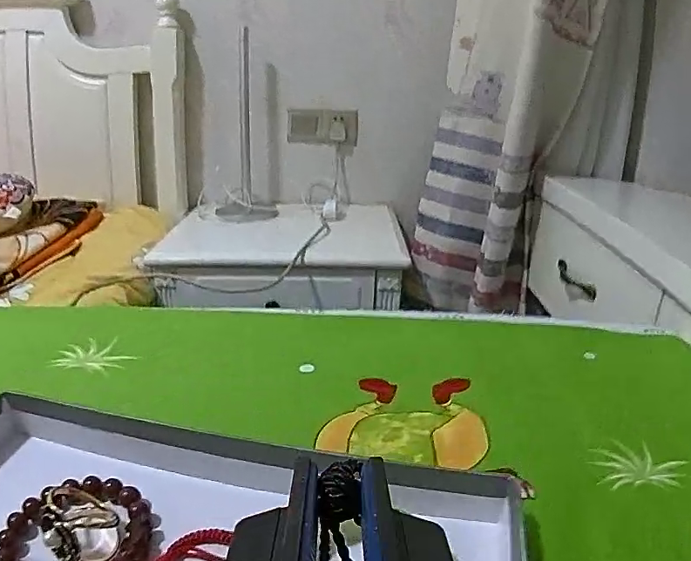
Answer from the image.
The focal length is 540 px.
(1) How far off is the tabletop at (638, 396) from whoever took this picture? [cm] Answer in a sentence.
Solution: From the lens, the tabletop at (638, 396) is about 34.4 centimetres away.
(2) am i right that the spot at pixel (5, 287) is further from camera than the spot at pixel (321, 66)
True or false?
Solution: False.
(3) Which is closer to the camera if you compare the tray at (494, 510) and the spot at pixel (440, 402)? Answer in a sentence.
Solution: From the camera's viewpoint, the closer of the tray at (494, 510) and the spot at pixel (440, 402) is the tray at (494, 510).
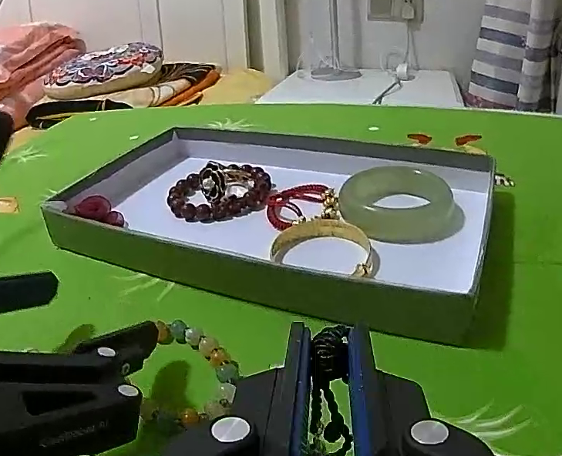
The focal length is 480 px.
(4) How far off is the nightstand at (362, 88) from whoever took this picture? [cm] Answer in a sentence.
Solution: From the lens, the nightstand at (362, 88) is about 123.8 centimetres away.
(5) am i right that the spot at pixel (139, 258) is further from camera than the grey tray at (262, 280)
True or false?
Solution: True.
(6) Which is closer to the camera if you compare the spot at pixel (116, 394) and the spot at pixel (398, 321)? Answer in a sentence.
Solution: From the camera's viewpoint, the closer of the spot at pixel (116, 394) and the spot at pixel (398, 321) is the spot at pixel (116, 394).
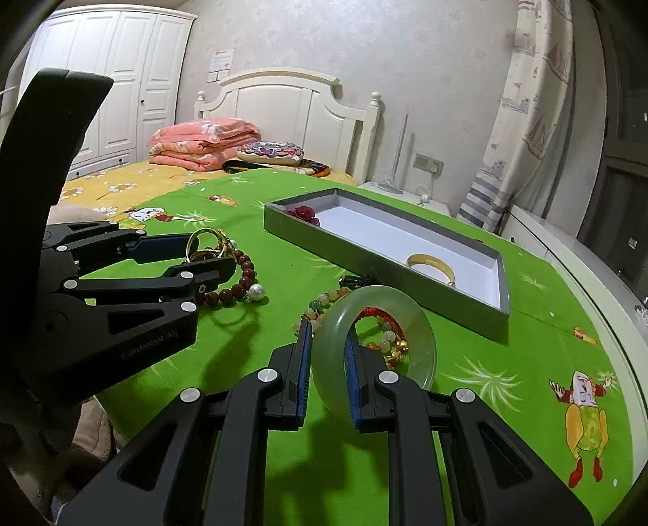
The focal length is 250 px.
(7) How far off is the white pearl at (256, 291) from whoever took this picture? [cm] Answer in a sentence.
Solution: From the lens, the white pearl at (256, 291) is about 19.6 centimetres away.
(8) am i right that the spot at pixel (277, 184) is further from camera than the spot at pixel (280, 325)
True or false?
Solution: True.
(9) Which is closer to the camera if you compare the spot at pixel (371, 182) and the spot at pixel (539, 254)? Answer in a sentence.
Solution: From the camera's viewpoint, the closer of the spot at pixel (371, 182) and the spot at pixel (539, 254) is the spot at pixel (539, 254).
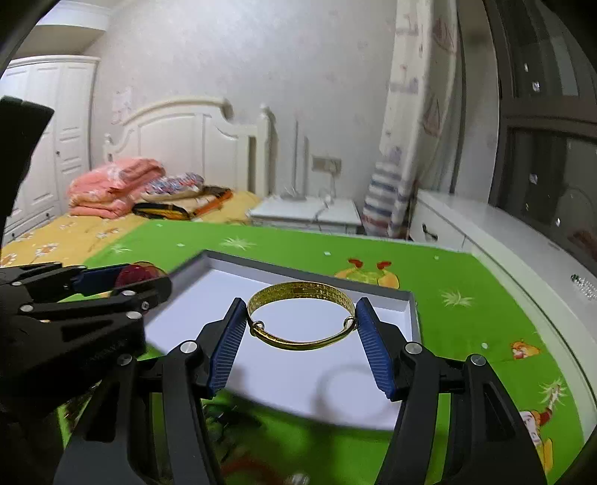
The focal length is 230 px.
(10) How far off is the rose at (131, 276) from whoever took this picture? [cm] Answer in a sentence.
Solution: From the lens, the rose at (131, 276) is about 13.4 centimetres away.
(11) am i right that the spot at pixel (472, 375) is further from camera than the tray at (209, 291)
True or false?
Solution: False.
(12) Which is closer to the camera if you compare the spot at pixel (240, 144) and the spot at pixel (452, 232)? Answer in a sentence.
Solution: From the camera's viewpoint, the closer of the spot at pixel (240, 144) and the spot at pixel (452, 232) is the spot at pixel (452, 232).
